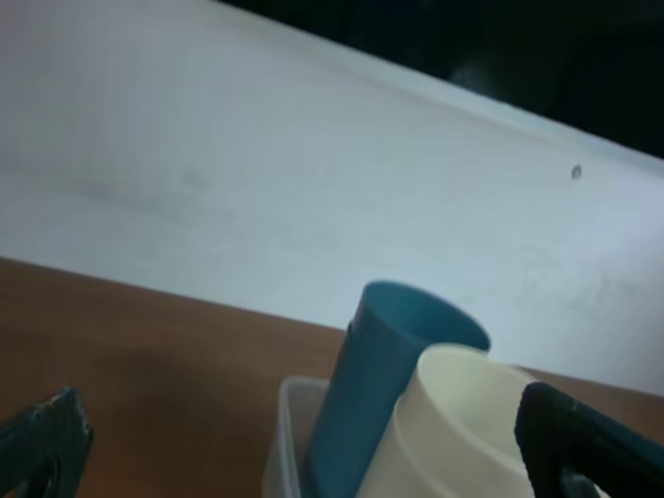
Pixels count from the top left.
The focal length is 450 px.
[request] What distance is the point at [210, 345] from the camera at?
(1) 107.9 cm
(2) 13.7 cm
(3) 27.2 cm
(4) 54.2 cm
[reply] (4)
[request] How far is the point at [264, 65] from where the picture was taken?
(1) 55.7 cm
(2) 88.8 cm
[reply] (1)
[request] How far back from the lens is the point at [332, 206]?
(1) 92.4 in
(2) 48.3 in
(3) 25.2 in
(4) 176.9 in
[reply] (3)
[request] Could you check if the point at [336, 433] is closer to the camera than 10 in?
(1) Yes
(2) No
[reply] (2)
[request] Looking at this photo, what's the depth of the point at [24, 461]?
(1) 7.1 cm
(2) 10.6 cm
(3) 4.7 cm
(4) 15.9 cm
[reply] (1)
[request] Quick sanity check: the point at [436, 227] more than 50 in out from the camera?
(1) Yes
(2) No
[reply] (2)
